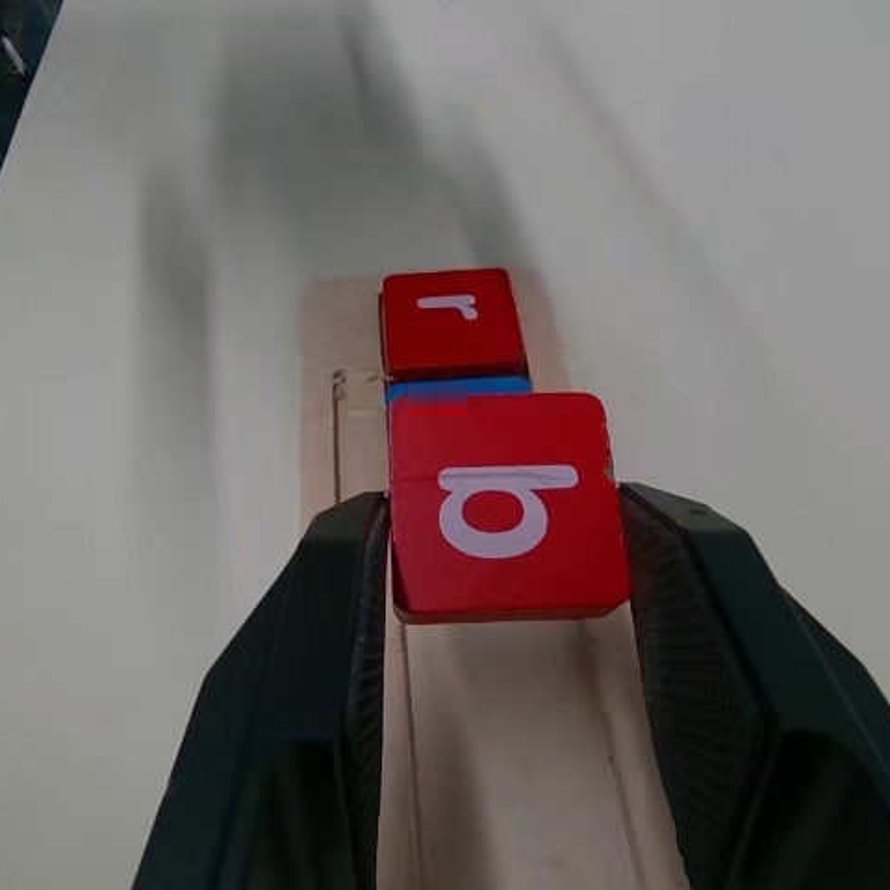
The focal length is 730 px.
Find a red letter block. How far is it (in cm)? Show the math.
Location: (505, 499)
Edges: (392, 510), (618, 504)
Apparent size = sqrt((618 - 392)^2 + (510 - 504)^2) = 226 px
Actual size ≈ 3.0 cm
Distance = focal length * actual size / apparent size = 730 * 3.0 / 226 = 9.7 cm
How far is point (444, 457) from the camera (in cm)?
10.1
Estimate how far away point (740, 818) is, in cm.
6.4
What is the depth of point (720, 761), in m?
0.067
